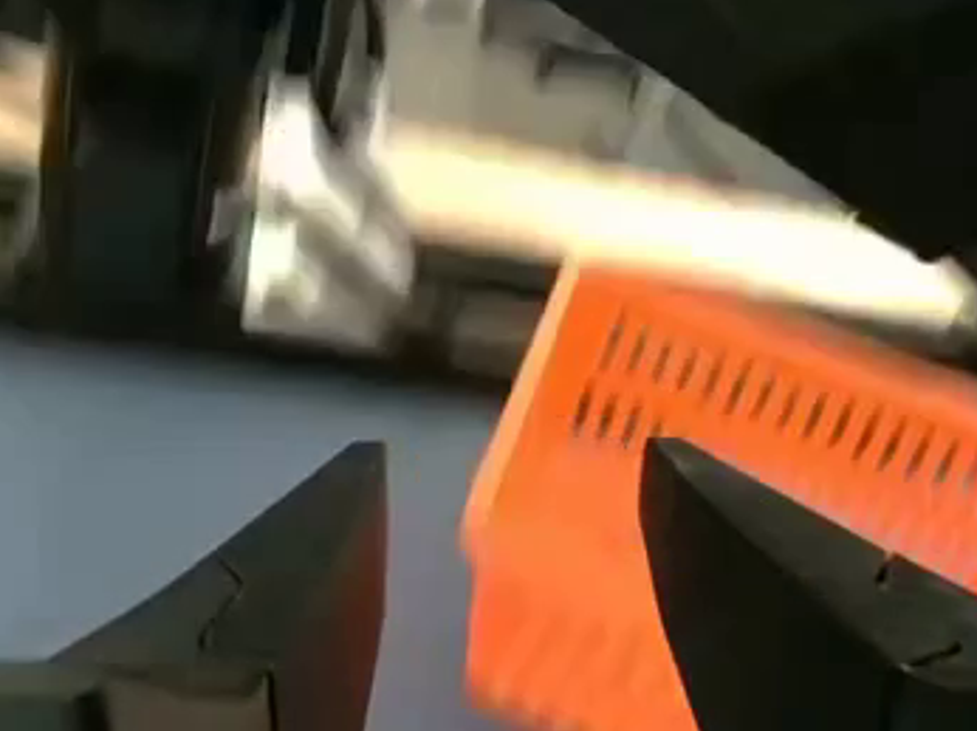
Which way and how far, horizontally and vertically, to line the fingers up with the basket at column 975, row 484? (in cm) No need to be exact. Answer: 14 centimetres right / 7 centimetres down.
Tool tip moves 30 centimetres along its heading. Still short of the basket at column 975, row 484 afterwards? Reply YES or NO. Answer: NO.
